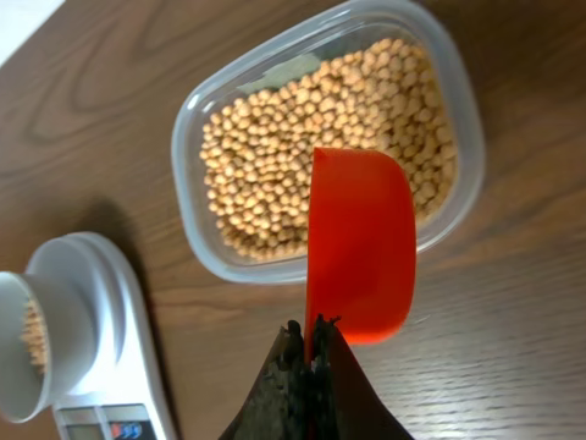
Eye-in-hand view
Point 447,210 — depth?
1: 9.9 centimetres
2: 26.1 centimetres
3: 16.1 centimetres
3: 16.1 centimetres
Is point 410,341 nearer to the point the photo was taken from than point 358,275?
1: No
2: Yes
1: No
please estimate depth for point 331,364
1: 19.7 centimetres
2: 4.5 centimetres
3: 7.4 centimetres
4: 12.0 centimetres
3: 7.4 centimetres
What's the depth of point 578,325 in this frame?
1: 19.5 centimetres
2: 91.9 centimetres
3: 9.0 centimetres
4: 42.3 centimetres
1: 19.5 centimetres
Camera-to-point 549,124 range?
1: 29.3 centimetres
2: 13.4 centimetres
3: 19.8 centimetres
3: 19.8 centimetres
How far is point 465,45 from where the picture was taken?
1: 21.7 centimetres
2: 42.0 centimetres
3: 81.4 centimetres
1: 21.7 centimetres
